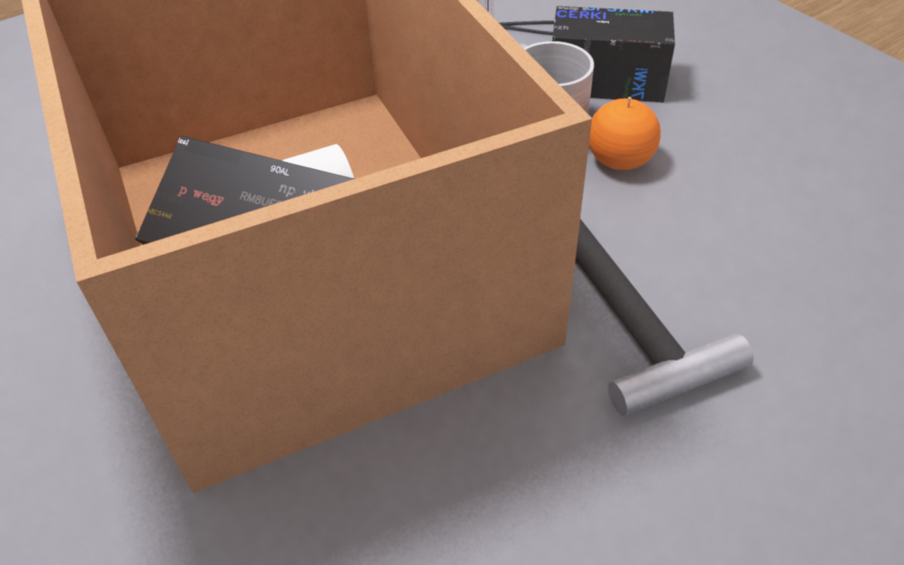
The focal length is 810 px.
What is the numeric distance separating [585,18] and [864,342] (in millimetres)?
428

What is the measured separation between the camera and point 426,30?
2.187 ft

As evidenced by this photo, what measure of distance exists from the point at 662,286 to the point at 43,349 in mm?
515

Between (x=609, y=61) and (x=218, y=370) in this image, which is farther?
(x=609, y=61)

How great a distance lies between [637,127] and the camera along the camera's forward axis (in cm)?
74.3

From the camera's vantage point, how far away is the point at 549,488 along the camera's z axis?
0.56 metres

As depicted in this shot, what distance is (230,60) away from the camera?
78.4cm

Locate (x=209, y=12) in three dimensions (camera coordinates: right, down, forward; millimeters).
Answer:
(-223, -248, 743)

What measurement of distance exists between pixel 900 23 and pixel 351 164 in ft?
8.27

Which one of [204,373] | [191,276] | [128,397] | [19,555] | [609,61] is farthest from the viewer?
[609,61]

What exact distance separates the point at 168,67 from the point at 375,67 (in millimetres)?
208

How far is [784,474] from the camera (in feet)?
1.85

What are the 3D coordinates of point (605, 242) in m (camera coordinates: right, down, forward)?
(0.137, -0.036, 0.723)

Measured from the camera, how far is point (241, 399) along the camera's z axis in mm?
522

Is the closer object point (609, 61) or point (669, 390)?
point (669, 390)

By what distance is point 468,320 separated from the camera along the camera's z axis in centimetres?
56.9

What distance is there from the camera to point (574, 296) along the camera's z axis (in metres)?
0.68

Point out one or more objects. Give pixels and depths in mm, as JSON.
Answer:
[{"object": "hammer", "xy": [654, 339], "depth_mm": 618}]
